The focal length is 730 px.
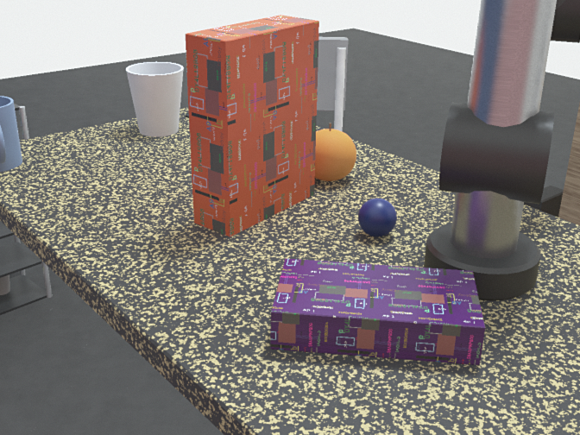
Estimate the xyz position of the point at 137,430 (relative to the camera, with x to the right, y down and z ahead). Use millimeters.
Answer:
(-395, 551, 1898)

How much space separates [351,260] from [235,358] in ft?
0.672

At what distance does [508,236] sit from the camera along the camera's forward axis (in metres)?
0.687

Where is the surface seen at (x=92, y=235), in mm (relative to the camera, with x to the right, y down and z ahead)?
(-217, 19, 805)

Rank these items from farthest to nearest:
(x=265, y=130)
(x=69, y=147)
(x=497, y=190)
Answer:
(x=69, y=147) → (x=265, y=130) → (x=497, y=190)

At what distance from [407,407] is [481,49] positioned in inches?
12.64

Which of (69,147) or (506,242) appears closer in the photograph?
(506,242)

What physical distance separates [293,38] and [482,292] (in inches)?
13.34

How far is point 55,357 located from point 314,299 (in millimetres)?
1753

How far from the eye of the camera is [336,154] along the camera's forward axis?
0.917 m

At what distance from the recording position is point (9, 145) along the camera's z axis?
3.180ft

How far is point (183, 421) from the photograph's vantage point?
192.9cm

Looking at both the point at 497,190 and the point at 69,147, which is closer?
the point at 497,190

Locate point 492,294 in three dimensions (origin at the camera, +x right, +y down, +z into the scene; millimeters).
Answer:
(190, 73, 683)

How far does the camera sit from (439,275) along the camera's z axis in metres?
0.655

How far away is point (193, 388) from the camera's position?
583mm

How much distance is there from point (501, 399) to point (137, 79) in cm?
72.1

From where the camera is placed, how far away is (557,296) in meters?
0.698

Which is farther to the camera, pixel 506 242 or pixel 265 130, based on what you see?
pixel 265 130

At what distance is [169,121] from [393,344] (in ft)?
2.049

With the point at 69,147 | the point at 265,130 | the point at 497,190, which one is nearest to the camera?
the point at 497,190

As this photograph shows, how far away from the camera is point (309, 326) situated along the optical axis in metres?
0.600

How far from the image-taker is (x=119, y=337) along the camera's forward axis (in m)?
2.279
